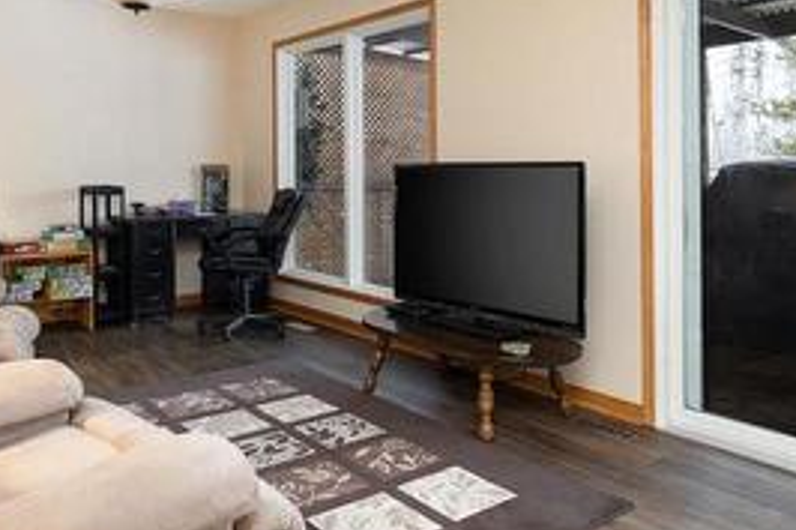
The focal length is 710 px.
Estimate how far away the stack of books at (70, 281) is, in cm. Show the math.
Edge pixels: (47, 282), (93, 282)
Actual span: about 31.8 cm
Apparent span = 93 - 47 = 46 px
Distance = focal length * actual span / apparent span = 710 * 31.8 / 46 = 490.8 cm
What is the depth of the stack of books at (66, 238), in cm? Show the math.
Edge pixels: (42, 240), (90, 240)
Actual span: about 32.4 cm
Apparent span = 90 - 42 = 48 px
Distance = focal length * actual span / apparent span = 710 * 32.4 / 48 = 479.2 cm
